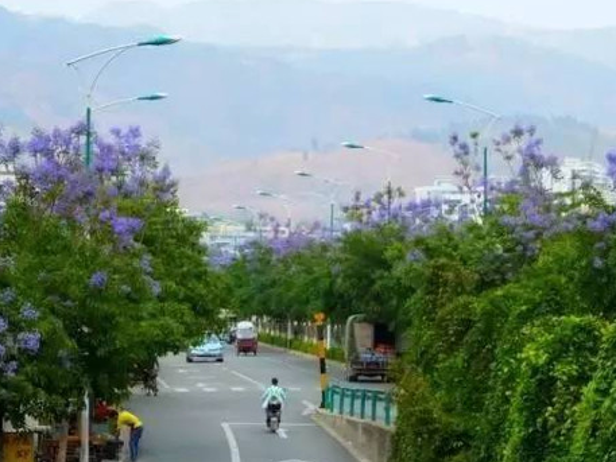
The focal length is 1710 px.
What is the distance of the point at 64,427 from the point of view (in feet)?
111

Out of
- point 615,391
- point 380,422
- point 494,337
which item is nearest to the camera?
point 615,391

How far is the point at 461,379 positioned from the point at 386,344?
46581 millimetres

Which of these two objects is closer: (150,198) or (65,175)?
(65,175)

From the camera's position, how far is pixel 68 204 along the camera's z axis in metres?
30.4

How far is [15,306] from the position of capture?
78.6 ft

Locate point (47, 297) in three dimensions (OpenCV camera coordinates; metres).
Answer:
(-4.00, 1.02, 26.37)

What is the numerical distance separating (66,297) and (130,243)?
7.53m

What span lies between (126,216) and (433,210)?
3167 cm

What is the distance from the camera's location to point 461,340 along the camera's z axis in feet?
92.5

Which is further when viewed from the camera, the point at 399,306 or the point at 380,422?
the point at 399,306

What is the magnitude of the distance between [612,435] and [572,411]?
97.5 inches

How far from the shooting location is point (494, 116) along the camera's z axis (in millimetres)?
43413

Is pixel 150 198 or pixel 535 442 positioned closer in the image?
pixel 535 442

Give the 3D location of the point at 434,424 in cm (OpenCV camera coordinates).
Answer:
(187, 287, 2527)

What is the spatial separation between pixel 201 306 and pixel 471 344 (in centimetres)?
2361

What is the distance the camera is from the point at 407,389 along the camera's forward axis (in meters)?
27.4

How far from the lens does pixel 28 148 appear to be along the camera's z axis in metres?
29.9

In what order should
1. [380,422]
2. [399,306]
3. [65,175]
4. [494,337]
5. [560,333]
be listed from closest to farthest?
[560,333]
[494,337]
[65,175]
[380,422]
[399,306]

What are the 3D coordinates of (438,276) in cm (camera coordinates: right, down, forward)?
(239, 84, 3132)

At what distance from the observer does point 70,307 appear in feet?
89.5

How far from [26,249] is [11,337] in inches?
139

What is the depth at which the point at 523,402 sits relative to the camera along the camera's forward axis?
62.1ft
